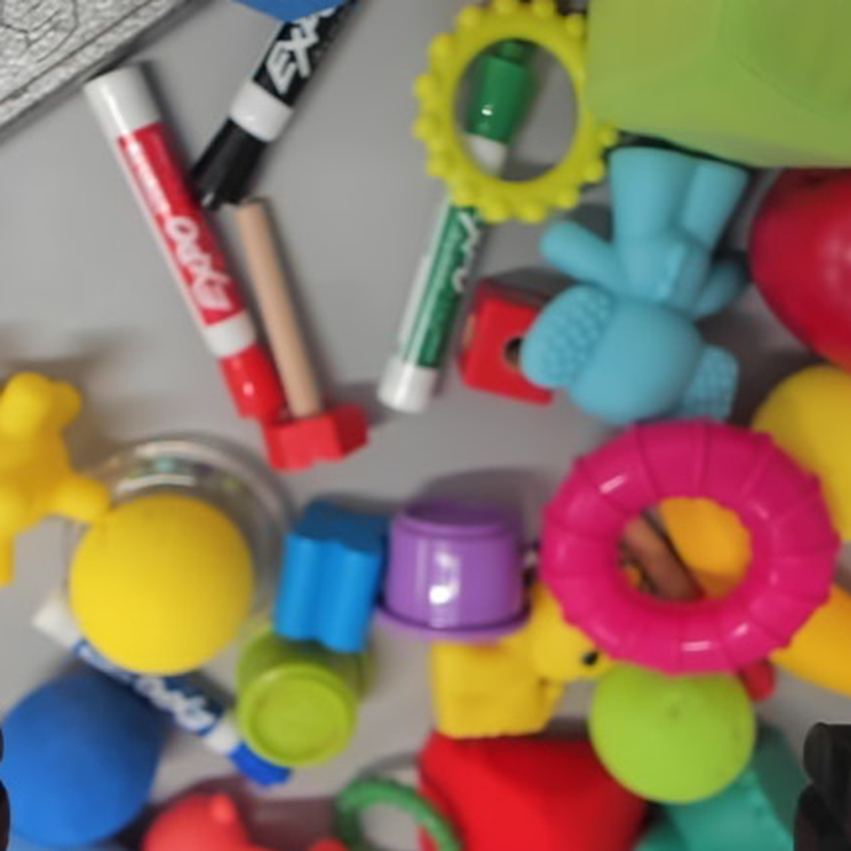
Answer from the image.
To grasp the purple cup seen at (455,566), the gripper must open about 5 cm.
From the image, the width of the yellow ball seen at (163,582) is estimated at 6 cm.
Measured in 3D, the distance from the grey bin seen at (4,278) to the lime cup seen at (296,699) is 18 cm.
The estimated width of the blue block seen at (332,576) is 4 cm.
